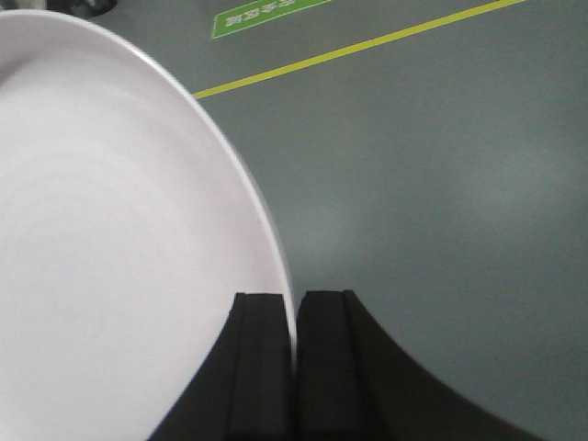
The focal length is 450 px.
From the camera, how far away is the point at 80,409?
16.7 cm

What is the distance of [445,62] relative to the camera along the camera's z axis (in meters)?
1.754

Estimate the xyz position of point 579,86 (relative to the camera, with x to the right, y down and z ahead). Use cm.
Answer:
(95.8, -40.1, 152.8)

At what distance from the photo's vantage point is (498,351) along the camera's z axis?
103.0 cm

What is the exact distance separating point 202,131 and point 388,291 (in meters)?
1.029

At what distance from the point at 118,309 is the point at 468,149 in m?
1.511

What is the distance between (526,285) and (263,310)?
1.078 m

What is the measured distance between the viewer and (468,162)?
146.7 centimetres

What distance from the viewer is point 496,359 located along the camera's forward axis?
3.713ft

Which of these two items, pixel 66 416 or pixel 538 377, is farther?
pixel 538 377

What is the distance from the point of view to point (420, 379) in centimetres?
7.8

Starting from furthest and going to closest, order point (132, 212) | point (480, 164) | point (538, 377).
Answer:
point (480, 164), point (538, 377), point (132, 212)

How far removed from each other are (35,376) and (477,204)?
49.33 inches

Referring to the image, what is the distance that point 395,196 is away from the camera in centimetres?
134.4

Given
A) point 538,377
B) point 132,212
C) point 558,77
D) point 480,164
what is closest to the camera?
point 132,212

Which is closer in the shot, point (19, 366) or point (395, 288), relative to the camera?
point (19, 366)

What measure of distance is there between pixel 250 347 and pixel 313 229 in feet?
4.128

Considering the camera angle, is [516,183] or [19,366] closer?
[19,366]

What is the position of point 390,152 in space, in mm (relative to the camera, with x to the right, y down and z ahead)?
(325, -176, 1498)

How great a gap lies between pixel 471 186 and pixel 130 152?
1.307 metres

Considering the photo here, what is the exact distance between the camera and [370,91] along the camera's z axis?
5.548 ft

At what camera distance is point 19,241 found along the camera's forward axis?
6.74 inches

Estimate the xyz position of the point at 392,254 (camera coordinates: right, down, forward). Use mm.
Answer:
(254, 123, 1150)
